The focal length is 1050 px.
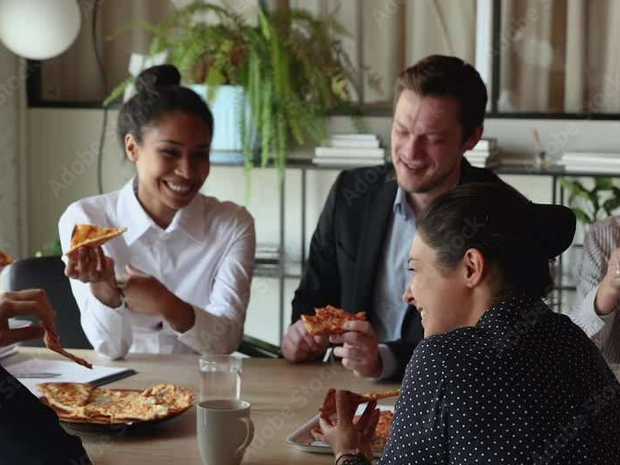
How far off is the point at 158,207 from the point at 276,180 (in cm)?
192

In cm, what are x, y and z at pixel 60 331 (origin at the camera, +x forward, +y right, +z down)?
(304, -72, 28)

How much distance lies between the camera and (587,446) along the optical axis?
1.42 metres

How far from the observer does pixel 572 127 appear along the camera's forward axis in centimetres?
471

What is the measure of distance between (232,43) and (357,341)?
2520 mm

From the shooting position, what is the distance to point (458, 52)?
4834 millimetres

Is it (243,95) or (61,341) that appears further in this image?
(243,95)

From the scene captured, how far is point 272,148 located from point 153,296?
2.22 metres

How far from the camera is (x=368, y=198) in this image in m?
3.02

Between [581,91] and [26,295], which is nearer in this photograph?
[26,295]

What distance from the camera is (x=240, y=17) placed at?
186 inches

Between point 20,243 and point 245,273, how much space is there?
245 centimetres

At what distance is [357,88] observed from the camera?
16.1 ft

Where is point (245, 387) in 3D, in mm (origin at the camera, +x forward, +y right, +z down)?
(2353, -144, 347)

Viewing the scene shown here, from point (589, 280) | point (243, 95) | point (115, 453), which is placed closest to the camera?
point (115, 453)

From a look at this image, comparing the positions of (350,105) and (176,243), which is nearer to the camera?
(176,243)

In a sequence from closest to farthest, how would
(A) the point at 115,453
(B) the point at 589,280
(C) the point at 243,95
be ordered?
(A) the point at 115,453, (B) the point at 589,280, (C) the point at 243,95

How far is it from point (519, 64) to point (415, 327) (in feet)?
7.66

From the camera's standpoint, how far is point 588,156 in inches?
176

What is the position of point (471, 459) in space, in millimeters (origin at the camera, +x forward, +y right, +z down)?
(1402, 216, 303)

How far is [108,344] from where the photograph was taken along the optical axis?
261 centimetres

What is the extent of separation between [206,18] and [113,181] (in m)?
0.90

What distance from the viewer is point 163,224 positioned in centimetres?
305
